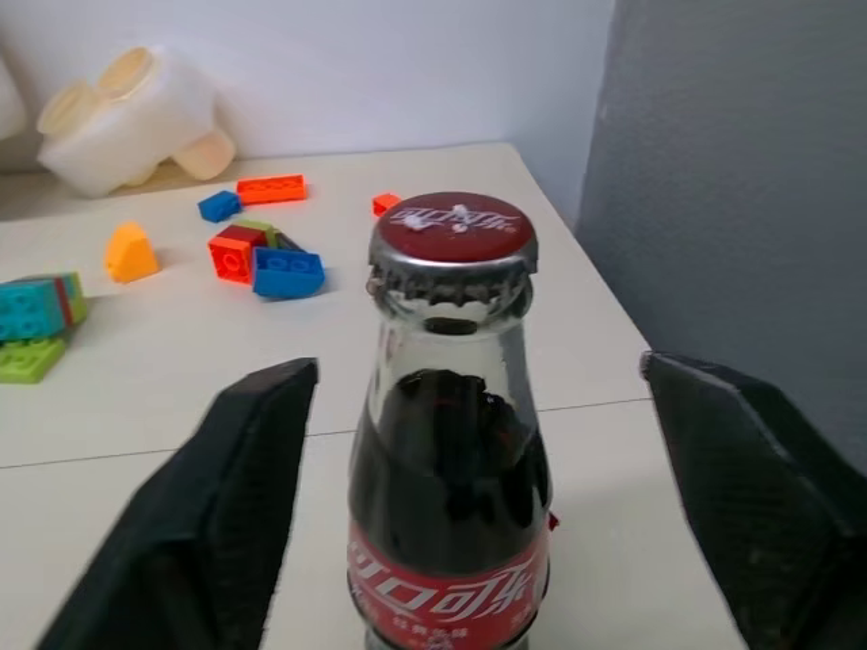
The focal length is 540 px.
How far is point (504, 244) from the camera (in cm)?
8.9
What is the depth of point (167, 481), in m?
0.062
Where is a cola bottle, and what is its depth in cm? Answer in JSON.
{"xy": [453, 488], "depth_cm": 10.4}
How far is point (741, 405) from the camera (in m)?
0.071
